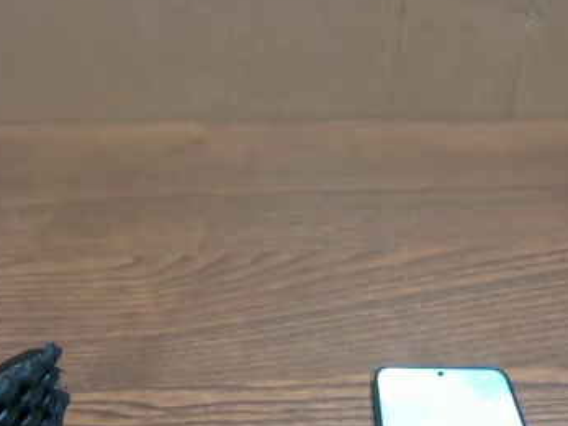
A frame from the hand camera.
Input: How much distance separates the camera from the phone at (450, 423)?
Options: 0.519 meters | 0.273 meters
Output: 0.273 meters
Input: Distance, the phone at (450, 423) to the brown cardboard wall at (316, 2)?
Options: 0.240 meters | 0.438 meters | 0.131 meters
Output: 0.438 meters
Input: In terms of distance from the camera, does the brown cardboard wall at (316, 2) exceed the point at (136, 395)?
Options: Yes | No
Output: Yes
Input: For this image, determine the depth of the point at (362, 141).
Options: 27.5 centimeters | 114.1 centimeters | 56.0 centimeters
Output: 56.0 centimeters
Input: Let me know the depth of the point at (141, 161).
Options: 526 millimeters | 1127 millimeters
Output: 526 millimeters
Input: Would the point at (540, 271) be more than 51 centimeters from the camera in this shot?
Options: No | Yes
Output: No
